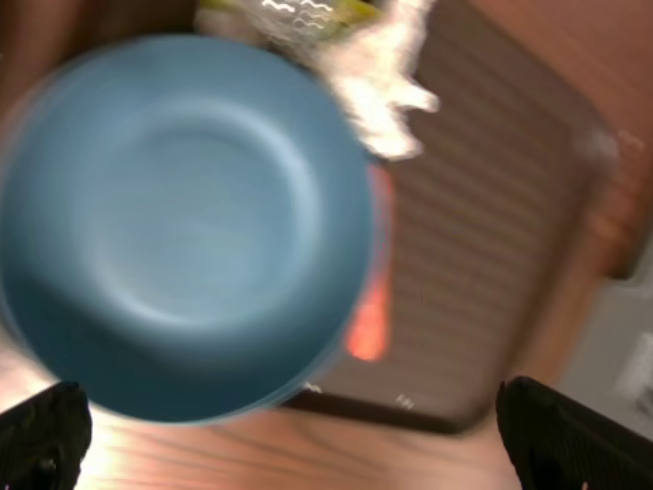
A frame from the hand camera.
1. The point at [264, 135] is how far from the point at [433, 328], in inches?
8.2 in
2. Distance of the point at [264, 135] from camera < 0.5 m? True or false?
True
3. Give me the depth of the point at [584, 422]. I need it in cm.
7.4 cm
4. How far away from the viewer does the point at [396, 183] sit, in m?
0.316 m
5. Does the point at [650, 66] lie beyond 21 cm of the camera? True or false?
True
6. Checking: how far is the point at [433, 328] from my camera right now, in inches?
14.3 in
